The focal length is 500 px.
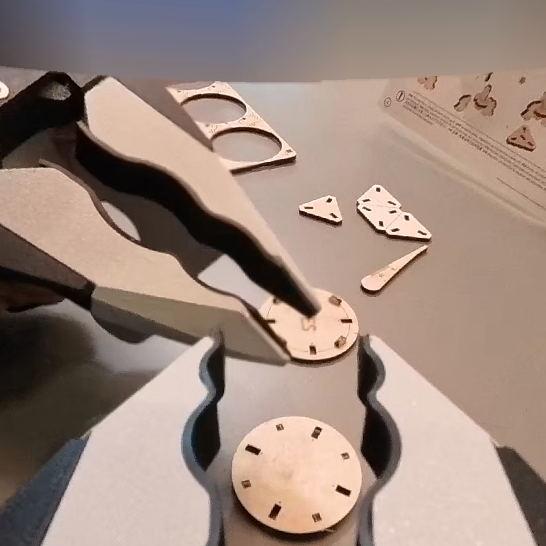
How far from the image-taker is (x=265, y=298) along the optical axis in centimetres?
27.7

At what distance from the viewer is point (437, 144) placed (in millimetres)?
404

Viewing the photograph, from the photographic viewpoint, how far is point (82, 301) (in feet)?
0.485

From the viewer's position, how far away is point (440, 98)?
40.2cm

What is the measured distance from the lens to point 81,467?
8.3 cm

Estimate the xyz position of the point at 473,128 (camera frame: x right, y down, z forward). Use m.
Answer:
(0.145, -0.098, 0.385)

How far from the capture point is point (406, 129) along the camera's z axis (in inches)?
17.56

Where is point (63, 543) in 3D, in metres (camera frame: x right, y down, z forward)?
(-0.031, 0.040, 0.067)

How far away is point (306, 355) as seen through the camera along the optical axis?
0.795 feet

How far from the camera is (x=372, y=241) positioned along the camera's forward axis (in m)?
0.323

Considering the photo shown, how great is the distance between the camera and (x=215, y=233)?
0.177 meters

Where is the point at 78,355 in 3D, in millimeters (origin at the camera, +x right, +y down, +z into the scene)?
(-93, 41, 238)
